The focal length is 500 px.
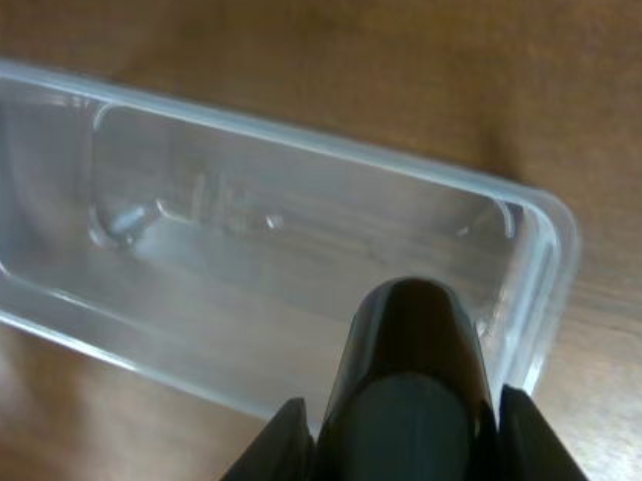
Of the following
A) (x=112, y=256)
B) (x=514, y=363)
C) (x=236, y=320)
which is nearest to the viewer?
(x=514, y=363)

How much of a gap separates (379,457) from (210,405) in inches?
12.82

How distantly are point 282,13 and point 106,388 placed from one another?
312 mm

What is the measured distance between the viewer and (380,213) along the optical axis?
0.979 ft

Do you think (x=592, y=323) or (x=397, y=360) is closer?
(x=397, y=360)

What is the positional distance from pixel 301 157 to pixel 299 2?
88 millimetres

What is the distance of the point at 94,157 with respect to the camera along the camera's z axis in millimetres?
363

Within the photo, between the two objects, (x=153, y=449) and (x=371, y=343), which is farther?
(x=153, y=449)

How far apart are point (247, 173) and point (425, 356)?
247 millimetres

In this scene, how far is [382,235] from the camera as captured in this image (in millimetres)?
301

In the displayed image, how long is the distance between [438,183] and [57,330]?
1.055ft

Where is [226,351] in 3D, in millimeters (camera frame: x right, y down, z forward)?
(-66, 79, 362)

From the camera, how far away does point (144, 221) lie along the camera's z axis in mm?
360

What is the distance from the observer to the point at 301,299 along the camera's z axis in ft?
1.087

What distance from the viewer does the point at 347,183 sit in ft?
0.990

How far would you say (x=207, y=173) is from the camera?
0.334 meters

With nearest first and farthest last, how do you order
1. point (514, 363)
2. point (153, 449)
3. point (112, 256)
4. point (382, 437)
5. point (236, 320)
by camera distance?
1. point (382, 437)
2. point (514, 363)
3. point (236, 320)
4. point (112, 256)
5. point (153, 449)

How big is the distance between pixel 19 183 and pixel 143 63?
0.466 feet

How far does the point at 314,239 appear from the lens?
0.318 meters

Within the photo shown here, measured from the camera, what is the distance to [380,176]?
0.293 metres

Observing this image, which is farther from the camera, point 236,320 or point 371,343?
point 236,320

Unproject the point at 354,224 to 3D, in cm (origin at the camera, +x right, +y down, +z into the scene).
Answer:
(2.2, -1.0, 30.6)

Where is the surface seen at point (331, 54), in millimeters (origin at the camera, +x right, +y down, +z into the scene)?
(7, -107, 288)
